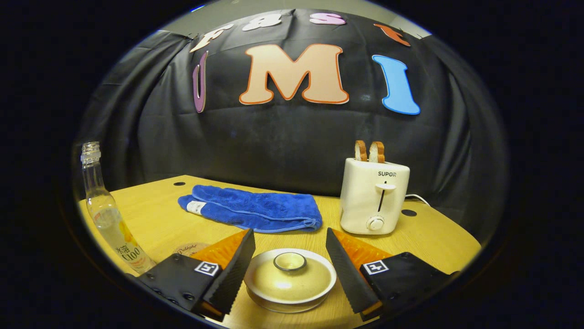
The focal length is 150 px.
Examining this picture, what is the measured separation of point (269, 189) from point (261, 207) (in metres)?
0.229

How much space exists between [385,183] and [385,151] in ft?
0.844

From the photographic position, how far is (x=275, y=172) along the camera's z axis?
0.534 metres

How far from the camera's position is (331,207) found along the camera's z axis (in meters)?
0.425

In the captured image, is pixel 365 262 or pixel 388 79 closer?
pixel 365 262

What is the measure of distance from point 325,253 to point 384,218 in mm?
139

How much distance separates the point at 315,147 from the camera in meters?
0.472

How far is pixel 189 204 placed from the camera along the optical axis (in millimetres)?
307

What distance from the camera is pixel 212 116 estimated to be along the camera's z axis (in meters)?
0.502

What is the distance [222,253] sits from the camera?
0.086m

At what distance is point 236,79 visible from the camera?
446mm

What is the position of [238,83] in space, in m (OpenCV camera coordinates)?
(-0.209, -0.372, 0.450)

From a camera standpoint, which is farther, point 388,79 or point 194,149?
point 194,149

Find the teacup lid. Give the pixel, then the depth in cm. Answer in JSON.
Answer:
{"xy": [289, 275], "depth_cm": 9.9}

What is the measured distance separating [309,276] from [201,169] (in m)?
0.685

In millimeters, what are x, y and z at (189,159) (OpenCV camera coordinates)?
(-522, -51, 600)

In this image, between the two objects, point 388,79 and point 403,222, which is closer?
point 403,222

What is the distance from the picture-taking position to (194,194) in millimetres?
357
